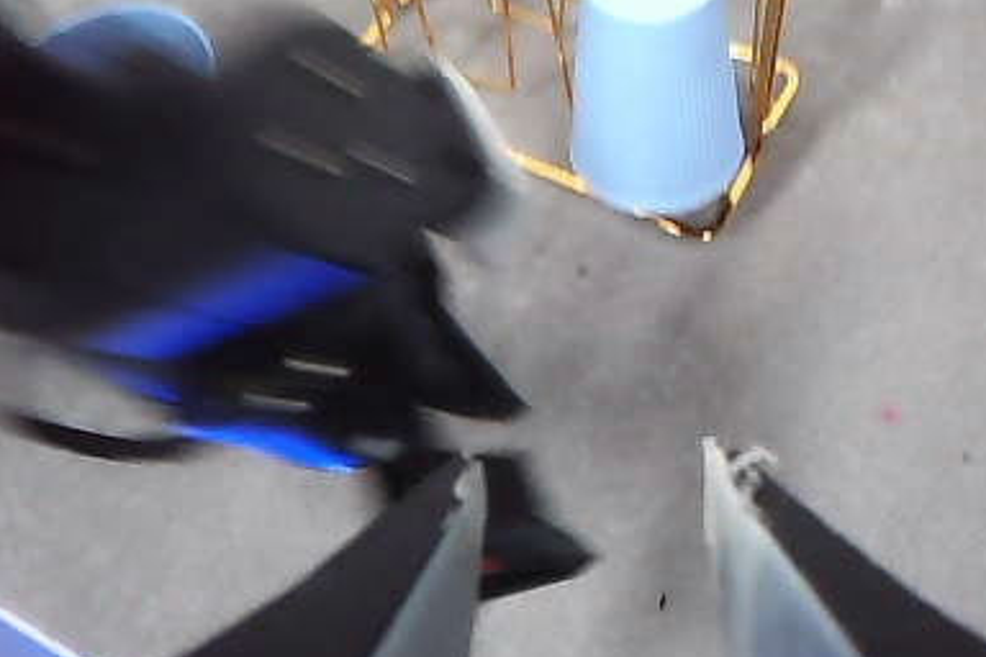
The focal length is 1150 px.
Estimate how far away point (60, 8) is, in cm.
64.7
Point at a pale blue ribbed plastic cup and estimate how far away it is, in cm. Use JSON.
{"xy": [658, 147], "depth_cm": 49.6}
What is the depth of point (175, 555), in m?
0.480
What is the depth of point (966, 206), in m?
0.579
